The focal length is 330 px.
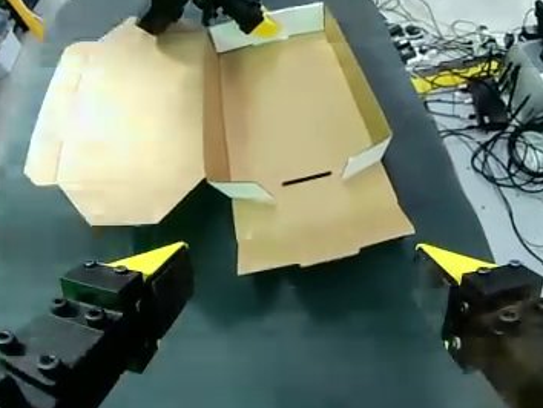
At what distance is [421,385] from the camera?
0.23m

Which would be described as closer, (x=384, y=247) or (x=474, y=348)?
(x=474, y=348)

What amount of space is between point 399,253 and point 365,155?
0.10 m

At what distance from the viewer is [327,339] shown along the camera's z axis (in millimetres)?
262

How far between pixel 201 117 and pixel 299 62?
0.14 meters

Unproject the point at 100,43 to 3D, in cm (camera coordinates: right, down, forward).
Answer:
(-19.7, -16.5, 29.2)

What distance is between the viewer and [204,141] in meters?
0.27

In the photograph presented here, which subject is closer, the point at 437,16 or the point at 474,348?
the point at 474,348

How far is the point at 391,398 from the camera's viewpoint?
0.23 meters

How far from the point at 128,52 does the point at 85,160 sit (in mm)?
128

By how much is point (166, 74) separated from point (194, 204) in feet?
0.44

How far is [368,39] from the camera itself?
0.35m

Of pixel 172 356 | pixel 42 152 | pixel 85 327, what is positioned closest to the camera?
pixel 85 327

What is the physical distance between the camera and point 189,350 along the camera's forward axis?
0.28m

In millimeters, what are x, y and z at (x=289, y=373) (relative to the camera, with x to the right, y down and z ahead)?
(12, 152, 259)

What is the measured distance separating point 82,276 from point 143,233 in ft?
0.88

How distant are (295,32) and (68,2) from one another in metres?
0.68

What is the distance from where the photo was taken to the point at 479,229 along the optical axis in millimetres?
257

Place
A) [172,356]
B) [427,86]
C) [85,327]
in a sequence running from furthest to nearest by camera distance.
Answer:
[427,86] → [172,356] → [85,327]

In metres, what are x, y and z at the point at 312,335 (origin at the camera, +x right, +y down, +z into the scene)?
(0.032, 0.116, 0.266)

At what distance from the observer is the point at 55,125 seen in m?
0.26

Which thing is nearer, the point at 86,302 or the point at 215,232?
the point at 86,302

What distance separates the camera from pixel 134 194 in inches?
9.78
